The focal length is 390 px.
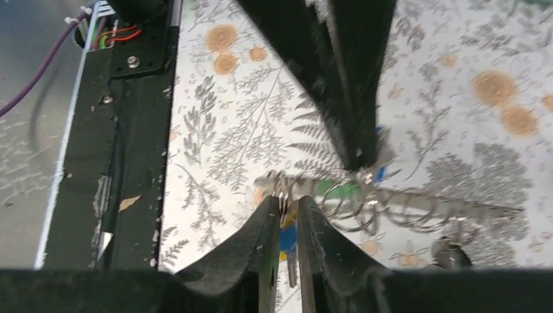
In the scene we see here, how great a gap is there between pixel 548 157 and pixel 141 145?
39.7 centimetres

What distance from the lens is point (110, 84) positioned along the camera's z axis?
0.469m

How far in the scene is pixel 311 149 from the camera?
1.262ft

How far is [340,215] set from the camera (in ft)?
1.152

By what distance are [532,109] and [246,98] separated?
0.282 metres

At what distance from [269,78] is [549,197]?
11.40 inches

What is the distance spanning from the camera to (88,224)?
399 mm

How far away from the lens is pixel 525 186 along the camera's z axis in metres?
0.328

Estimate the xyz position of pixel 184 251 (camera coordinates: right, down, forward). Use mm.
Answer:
(-87, 89, 370)

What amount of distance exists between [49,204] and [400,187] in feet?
1.185

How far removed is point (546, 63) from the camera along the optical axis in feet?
1.208

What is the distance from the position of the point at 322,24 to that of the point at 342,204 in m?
0.257

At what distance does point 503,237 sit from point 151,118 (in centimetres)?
36.7

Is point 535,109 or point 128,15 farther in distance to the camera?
point 128,15

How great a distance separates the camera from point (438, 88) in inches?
15.05

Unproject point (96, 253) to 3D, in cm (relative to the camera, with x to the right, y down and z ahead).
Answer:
(-17.5, 9.4, 38.5)

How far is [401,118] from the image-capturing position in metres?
0.378

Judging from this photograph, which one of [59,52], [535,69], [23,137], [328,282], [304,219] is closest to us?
[328,282]

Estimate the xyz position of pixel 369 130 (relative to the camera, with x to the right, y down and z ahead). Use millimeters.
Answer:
(34, -10, 143)

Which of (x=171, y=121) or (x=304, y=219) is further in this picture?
(x=171, y=121)

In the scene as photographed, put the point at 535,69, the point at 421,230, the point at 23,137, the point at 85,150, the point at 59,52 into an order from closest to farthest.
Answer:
the point at 421,230
the point at 535,69
the point at 85,150
the point at 23,137
the point at 59,52

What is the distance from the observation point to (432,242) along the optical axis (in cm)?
32.6

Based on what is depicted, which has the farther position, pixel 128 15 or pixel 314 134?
pixel 128 15
